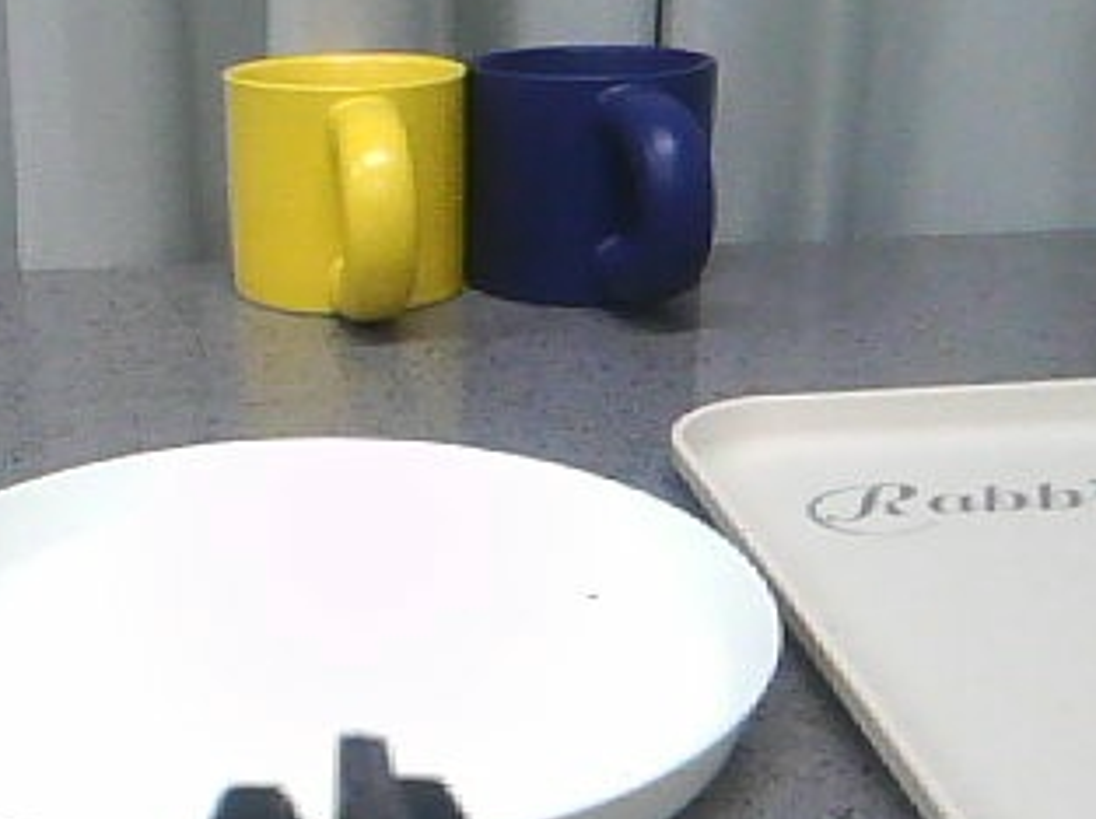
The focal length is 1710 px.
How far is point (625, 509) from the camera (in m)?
0.384
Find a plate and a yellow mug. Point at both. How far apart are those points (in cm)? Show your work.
Plate: at (117, 642), depth ~ 36.8 cm
Yellow mug: at (341, 141), depth ~ 57.2 cm
Offset across the image ~ 15.9 cm
Depth offset = 57.2 - 36.8 = 20.4 cm
Straight-line distance = sqrt(offset across the image**2 + depth offset**2) = sqrt(15.9**2 + 20.4**2) = 25.9 cm
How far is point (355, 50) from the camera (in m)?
0.668
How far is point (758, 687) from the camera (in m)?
0.300
